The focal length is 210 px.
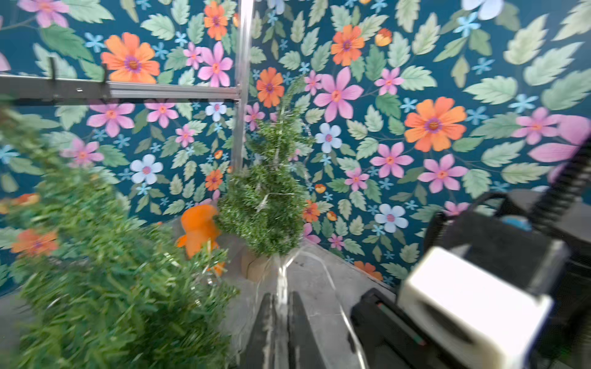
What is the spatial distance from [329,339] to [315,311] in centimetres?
6.4

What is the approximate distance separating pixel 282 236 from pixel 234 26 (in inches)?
25.37

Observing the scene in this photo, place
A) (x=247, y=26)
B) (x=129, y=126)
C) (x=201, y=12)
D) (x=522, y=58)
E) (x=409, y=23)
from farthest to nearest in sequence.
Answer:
(x=247, y=26)
(x=201, y=12)
(x=129, y=126)
(x=409, y=23)
(x=522, y=58)

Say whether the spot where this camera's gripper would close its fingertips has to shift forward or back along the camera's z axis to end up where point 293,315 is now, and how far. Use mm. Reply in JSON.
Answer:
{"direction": "back", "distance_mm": 19}

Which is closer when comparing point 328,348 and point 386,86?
point 328,348

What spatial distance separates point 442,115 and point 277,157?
16.00 inches

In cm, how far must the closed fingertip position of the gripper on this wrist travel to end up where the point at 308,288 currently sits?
53.9

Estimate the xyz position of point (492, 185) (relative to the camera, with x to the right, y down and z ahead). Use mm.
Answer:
(480, -2, 475)

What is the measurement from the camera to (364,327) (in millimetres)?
140

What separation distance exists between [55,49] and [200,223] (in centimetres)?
45.0

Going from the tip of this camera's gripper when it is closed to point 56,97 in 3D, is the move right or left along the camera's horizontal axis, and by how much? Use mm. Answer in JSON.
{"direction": "left", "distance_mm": 436}

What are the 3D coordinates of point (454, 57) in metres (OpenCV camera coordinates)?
(0.366, -0.259, 0.444)

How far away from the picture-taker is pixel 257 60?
70.8 centimetres

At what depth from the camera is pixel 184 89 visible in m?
0.592

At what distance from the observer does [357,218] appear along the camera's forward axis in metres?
0.686

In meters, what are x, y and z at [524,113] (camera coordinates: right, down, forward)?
(0.482, -0.136, 0.415)

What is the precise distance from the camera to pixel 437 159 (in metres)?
0.519

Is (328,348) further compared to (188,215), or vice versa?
(188,215)

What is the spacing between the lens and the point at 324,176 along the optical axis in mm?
706

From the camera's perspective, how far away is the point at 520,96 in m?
0.410

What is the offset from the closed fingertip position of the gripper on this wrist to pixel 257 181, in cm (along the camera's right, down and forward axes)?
(-6.1, -5.9, 34.4)

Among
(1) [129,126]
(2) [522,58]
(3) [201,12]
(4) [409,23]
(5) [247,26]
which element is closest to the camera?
(2) [522,58]

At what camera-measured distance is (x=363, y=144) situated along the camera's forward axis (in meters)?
0.605

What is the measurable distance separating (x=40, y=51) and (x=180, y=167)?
1.241ft

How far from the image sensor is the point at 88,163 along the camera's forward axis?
49.2 cm

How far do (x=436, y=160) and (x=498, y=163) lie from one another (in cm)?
11.3
